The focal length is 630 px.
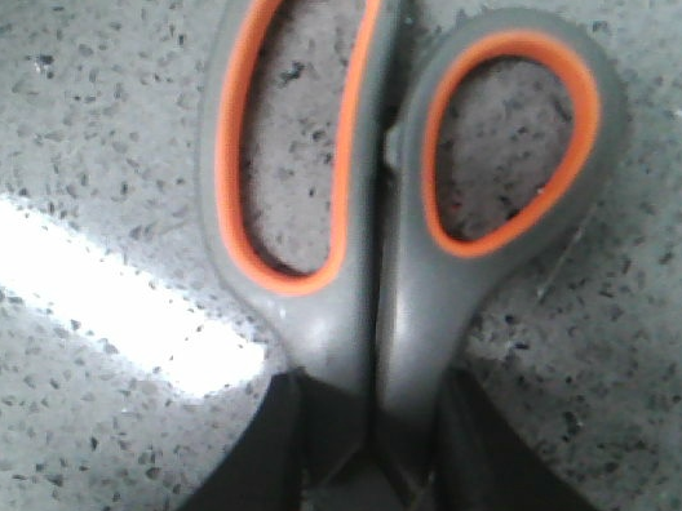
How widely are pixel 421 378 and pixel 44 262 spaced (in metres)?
0.08

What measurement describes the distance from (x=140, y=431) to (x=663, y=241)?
4.43 inches

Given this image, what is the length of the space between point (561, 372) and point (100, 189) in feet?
0.33

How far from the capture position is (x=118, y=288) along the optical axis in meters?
0.13

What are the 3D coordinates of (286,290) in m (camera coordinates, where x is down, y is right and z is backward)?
(0.006, -0.010, -0.112)

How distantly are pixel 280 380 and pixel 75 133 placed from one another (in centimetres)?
6.4

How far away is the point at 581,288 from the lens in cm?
12.8

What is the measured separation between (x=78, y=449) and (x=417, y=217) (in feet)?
0.27

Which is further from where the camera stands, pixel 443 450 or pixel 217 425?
pixel 217 425

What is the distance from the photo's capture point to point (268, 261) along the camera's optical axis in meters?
0.13

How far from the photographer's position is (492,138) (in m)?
0.12

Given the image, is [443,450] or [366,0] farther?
[366,0]

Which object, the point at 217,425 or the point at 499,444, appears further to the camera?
the point at 217,425

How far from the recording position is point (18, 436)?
12.9 cm

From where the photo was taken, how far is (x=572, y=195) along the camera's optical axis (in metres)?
0.11

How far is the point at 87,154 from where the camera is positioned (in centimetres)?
12.8

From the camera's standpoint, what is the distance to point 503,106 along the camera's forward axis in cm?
12.1

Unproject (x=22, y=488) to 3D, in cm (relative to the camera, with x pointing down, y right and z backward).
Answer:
(4.6, -6.2, -12.9)

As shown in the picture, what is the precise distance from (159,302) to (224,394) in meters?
0.02

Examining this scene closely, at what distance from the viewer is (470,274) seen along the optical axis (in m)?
0.11

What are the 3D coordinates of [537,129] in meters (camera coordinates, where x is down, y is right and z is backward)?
(-0.025, 0.038, -0.122)
